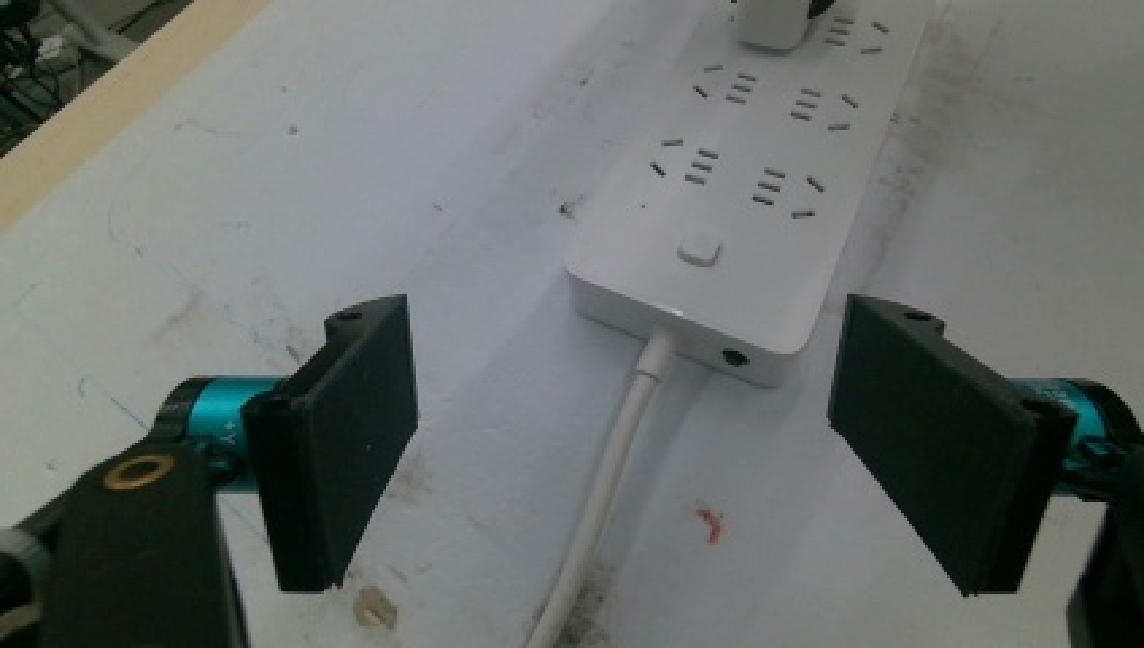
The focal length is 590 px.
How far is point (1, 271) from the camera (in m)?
0.280
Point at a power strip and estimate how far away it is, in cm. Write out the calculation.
Location: (713, 233)
Endpoints: (655, 118), (858, 200)
Size in pixels = sqrt((858 - 655)**2 + (200 - 118)**2) = 219 px
Physical size ~ 8.0 cm
Depth = focal length * physical size / size in pixels = 590 * 8.0 / 219 = 21.6 cm
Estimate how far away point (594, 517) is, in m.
0.187
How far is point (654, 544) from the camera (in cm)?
18.7
